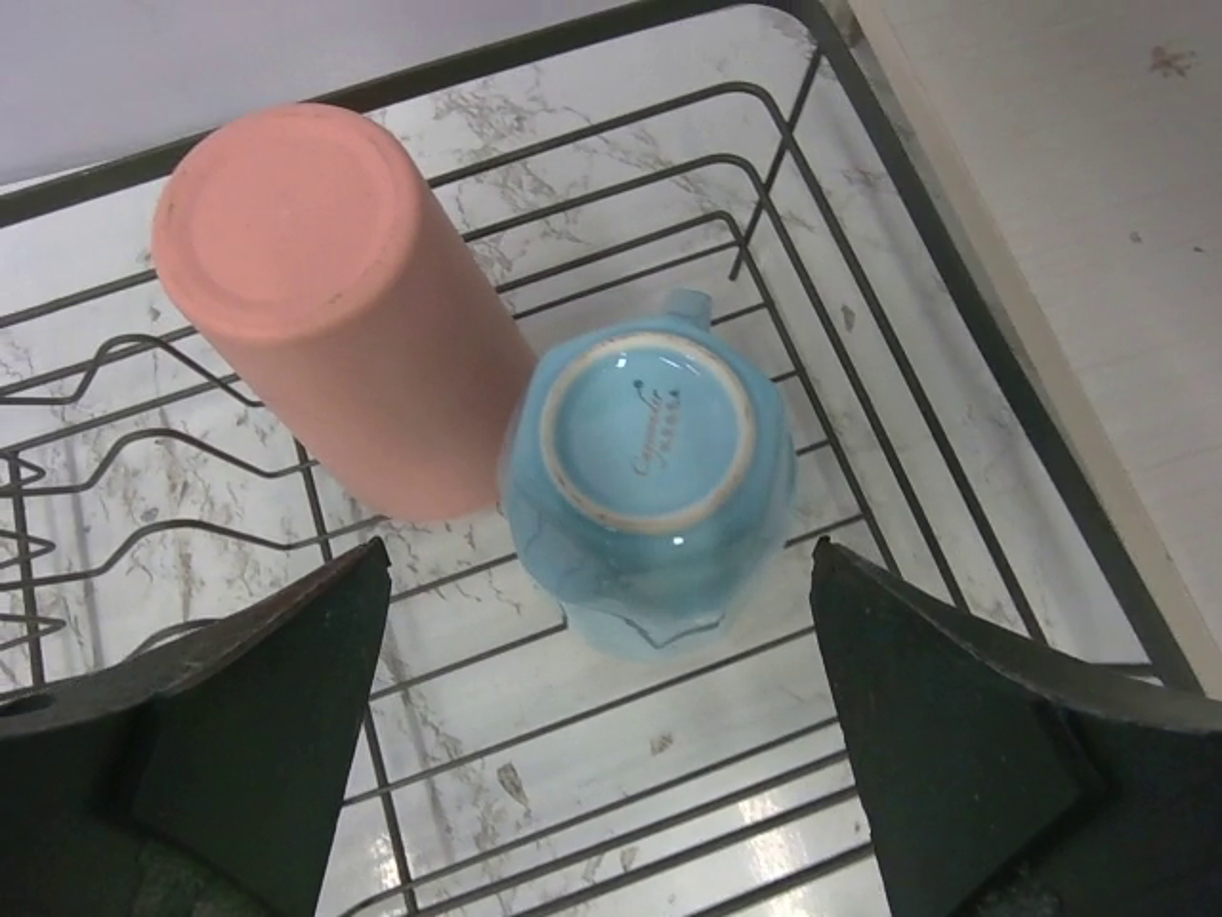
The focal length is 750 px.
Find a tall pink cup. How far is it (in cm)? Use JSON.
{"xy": [308, 249], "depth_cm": 16.1}
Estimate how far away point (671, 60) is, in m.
0.362
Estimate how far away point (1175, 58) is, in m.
0.276
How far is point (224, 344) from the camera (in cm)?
16.3
